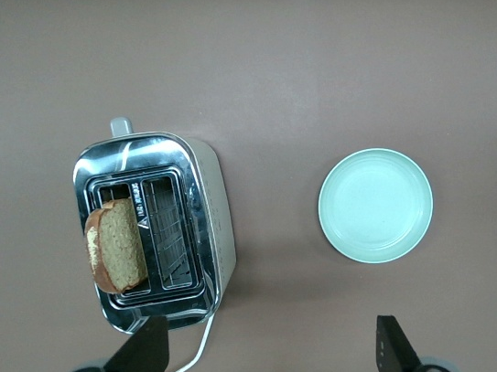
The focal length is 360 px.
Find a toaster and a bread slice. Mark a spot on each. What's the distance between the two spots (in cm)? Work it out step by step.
Toaster: at (169, 174), depth ≈ 42.6 cm
Bread slice: at (113, 238), depth ≈ 40.7 cm
Difference across the image ≈ 9.5 cm
Depth difference = 42.6 − 40.7 = 1.9 cm
Distance = √(difference across the image² + depth difference²) = √(9.5² + 1.9²) = 9.7 cm
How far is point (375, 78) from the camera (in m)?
0.608
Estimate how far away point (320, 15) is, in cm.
59.4
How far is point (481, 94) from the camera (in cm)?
61.9
